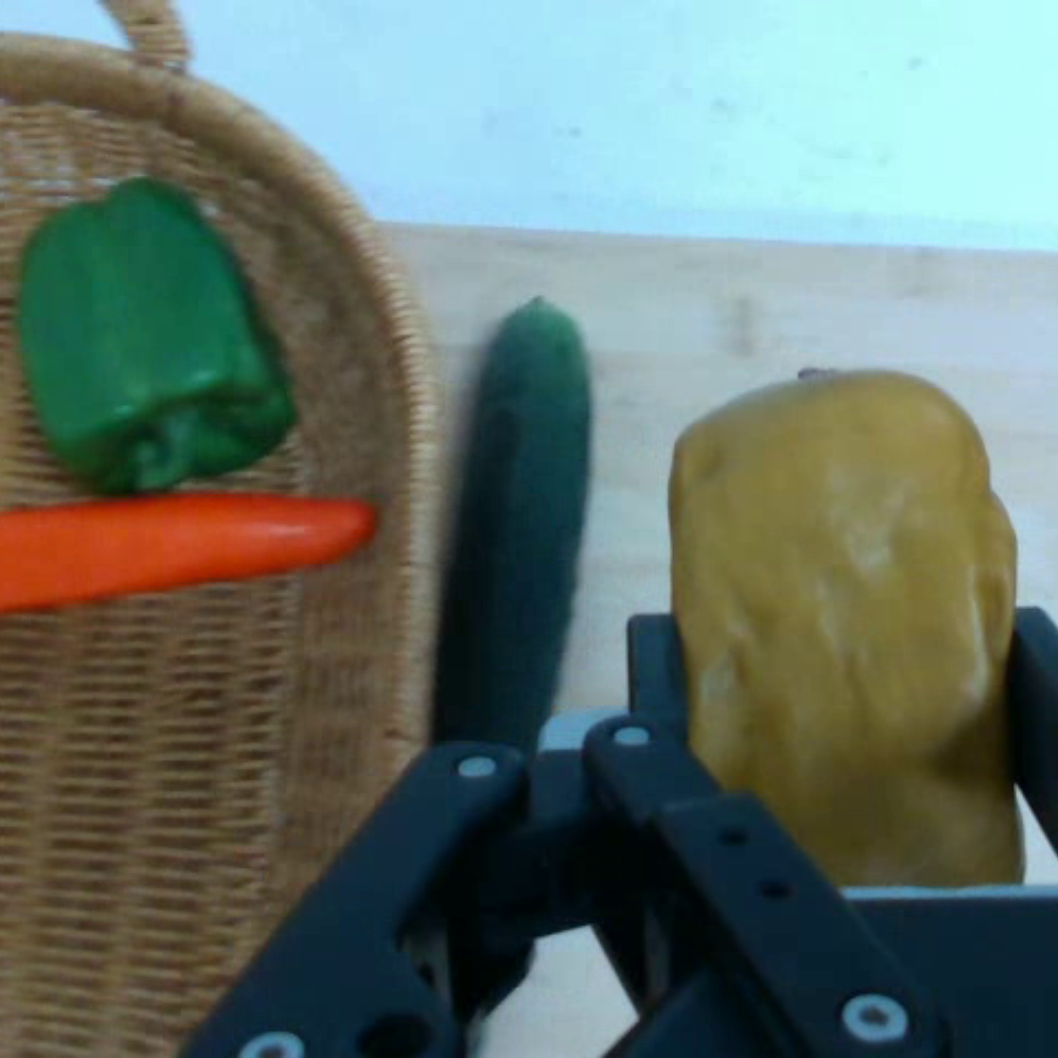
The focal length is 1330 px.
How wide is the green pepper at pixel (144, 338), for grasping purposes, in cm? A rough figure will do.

7

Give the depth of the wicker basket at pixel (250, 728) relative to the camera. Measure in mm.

405

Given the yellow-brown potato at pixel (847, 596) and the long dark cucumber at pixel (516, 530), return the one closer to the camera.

yellow-brown potato

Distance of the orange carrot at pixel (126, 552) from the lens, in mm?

387

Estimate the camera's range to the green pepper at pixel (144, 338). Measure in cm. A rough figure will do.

37

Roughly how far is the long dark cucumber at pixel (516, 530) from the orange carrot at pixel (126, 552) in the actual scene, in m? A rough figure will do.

0.11

